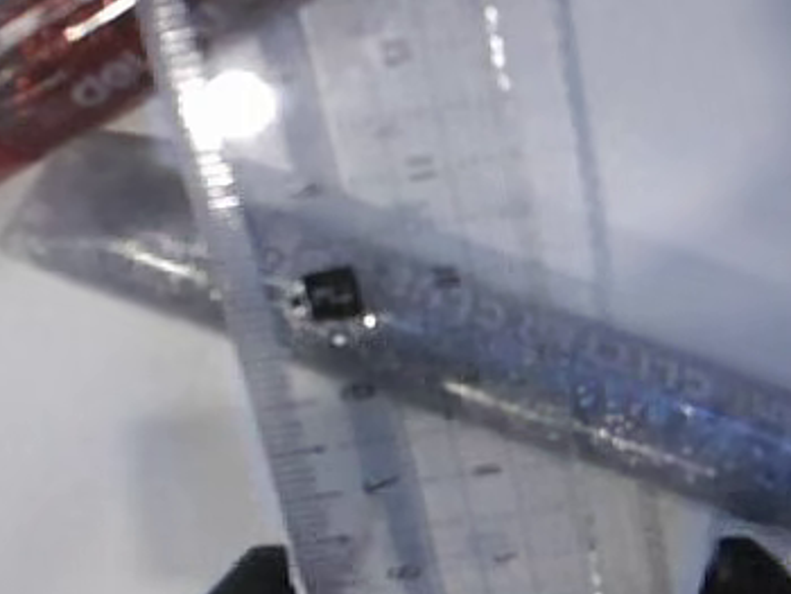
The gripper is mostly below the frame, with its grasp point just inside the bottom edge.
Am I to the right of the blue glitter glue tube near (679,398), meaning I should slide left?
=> No
